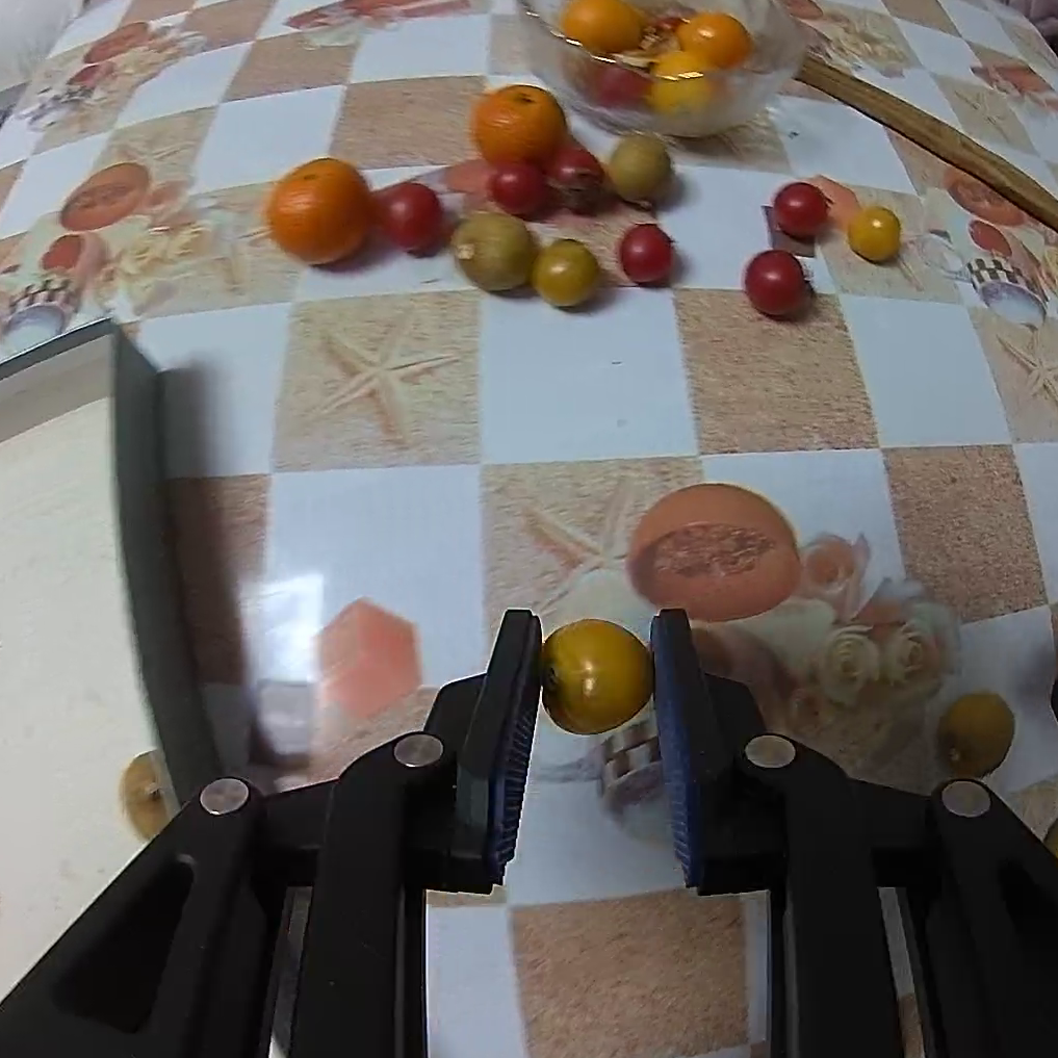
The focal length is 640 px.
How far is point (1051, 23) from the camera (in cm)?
41.6
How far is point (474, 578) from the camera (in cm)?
17.5
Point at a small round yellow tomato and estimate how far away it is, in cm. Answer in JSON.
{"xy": [598, 670], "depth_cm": 11.1}
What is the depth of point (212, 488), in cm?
17.4
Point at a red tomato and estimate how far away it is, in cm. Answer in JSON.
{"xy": [800, 205], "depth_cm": 22.0}
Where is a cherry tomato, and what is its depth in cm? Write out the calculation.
Pixel: (777, 285)
Edge pixels: (763, 252), (787, 316)
Apparent size = √((787 - 763)² + (316 - 252)²) = 68 px
True size ≈ 2.3 cm
Depth = focal length × true size / apparent size = 640 × 2.3 / 68 = 21.6 cm
